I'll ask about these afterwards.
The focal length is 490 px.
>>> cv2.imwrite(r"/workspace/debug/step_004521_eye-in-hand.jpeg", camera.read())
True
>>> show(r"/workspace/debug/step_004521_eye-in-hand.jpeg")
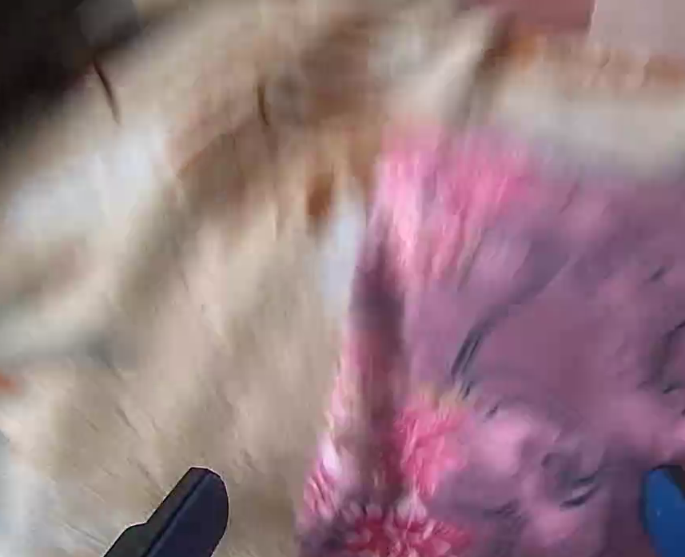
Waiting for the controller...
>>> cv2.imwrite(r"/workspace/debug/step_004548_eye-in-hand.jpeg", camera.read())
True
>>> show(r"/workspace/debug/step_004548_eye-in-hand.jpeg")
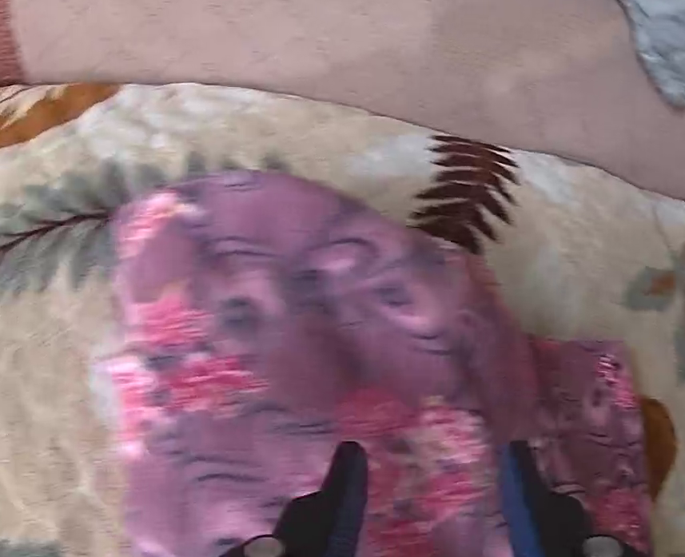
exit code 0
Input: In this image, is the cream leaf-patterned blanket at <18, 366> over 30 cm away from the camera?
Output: no
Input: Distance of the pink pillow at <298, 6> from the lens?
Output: I'd say 26.6 cm.
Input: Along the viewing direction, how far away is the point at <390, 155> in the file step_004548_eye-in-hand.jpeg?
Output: Looks like 28.0 cm.
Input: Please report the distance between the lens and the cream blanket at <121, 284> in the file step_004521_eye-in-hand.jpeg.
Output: Close to 14.6 cm.
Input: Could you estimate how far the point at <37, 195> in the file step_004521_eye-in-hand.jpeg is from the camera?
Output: 18.4 cm.
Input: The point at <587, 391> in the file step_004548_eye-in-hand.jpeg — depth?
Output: Its depth is about 21.6 cm.
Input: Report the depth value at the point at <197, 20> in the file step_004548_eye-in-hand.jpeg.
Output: 26.8 cm from the camera.
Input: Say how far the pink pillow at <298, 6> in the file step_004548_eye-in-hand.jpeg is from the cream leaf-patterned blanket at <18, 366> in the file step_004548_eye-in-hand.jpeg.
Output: About 24.2 cm apart.
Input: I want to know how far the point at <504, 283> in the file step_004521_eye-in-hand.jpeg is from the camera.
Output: That's 12.3 cm.
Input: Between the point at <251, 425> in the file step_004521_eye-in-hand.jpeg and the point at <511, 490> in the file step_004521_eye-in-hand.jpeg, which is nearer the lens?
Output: The point at <511, 490> in the file step_004521_eye-in-hand.jpeg, I think.
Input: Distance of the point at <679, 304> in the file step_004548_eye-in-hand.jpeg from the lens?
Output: Looks like 29.1 cm.
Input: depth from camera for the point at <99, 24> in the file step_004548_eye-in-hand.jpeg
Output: Roughly 25.9 cm from the viewpoint.
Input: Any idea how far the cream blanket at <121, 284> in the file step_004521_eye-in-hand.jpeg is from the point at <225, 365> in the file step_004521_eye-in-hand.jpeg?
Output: I get 4.9 cm.
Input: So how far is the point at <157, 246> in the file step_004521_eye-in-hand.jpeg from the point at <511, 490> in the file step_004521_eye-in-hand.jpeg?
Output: Straight line: 12.7 cm.
